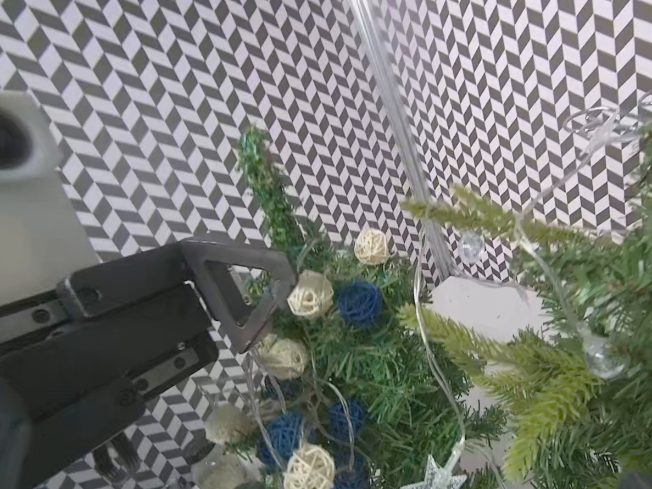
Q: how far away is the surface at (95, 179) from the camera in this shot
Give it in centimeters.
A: 66.9
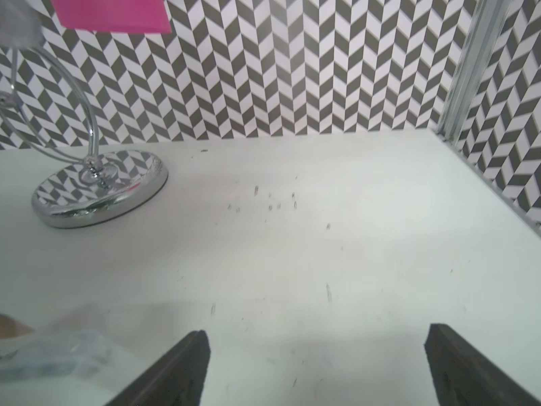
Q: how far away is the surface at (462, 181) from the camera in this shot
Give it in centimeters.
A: 32.4
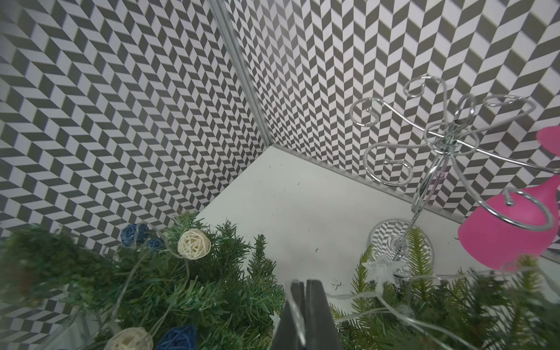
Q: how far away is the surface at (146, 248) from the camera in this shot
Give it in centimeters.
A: 19.7
